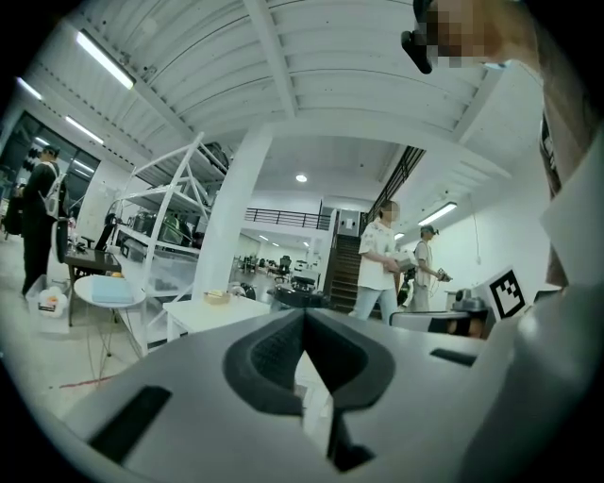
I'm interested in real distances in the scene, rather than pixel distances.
### Now find how far the point at (403, 242) is from the point at (334, 260). A rough figure will do.
336 centimeters.

### Looking at this photo, what's the depth of the point at (334, 260)? A rough figure will do.
286 centimeters.

### How much distance separates the camera from the point at (254, 298)? A rough figure will do.
184 centimeters.

### Which has the lower depth value, the point at (403, 242) or the point at (310, 188)?
The point at (403, 242).

### How do the point at (351, 130) and the point at (207, 135) compare, which is closer to the camera?
The point at (351, 130).

### Find the distance between the point at (370, 134) and the camera. A rough figure will do.
129 centimeters.

